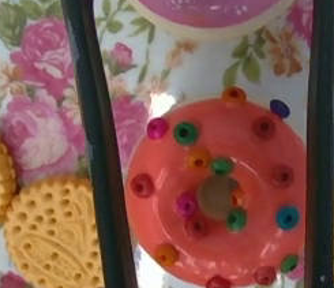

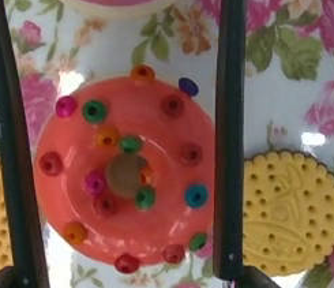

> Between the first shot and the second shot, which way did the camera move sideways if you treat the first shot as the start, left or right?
right
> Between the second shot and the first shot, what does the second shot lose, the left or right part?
left
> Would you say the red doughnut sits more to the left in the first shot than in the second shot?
no
